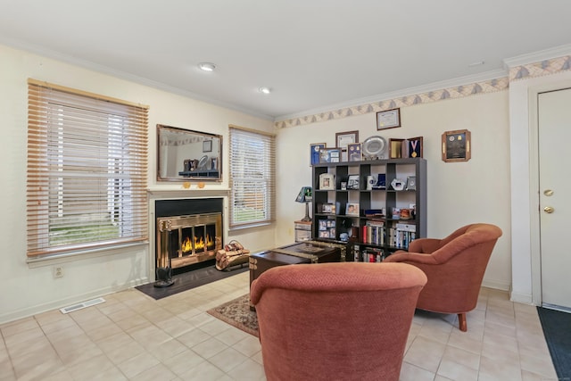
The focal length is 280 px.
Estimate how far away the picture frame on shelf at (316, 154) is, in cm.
471.1
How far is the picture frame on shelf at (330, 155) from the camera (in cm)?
434.6
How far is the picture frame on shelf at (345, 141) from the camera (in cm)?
438.3
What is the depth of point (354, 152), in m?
4.15
